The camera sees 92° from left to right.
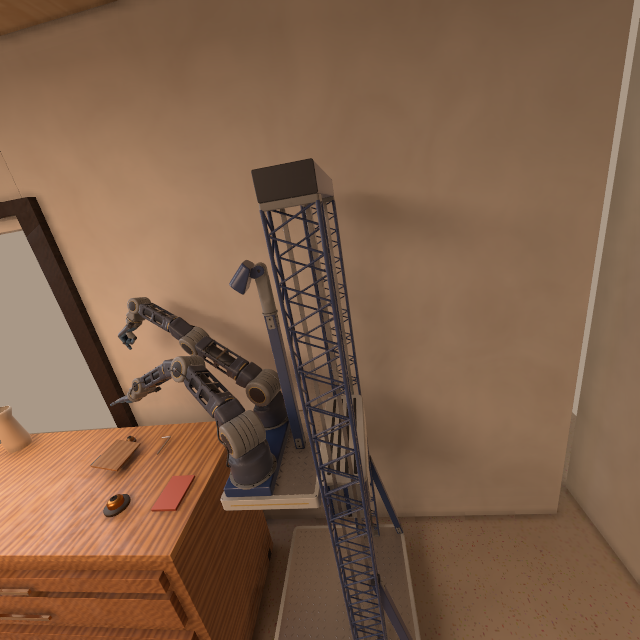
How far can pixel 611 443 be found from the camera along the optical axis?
4.935 feet

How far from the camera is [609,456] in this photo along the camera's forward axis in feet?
5.011

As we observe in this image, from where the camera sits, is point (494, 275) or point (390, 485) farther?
point (390, 485)

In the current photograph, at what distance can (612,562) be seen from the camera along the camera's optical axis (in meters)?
1.531

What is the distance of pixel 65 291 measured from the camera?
1521 millimetres

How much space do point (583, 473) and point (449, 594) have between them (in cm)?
100.7

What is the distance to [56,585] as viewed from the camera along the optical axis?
1.078 metres

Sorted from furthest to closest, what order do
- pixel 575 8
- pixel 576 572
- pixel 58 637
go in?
pixel 576 572 → pixel 58 637 → pixel 575 8

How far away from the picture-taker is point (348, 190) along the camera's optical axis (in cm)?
126.8

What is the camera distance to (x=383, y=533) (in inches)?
65.46

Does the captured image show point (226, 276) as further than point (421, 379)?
No

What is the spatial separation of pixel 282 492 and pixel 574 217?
1509 mm

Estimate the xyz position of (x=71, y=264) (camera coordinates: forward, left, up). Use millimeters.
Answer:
(1508, 1220, 272)

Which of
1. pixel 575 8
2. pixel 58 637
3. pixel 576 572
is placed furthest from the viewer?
pixel 576 572

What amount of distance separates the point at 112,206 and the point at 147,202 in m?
0.171

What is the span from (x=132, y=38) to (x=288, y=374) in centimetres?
137.8

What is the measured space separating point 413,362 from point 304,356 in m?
0.545

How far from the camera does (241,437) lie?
3.120 feet

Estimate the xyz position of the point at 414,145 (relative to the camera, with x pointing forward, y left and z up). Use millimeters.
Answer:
(1187, -365, 674)

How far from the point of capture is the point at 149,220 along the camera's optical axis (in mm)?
1392

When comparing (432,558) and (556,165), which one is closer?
(556,165)

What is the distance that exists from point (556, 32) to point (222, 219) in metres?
1.370

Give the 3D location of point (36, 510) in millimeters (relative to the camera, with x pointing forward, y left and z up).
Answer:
(1228, 1133, -761)
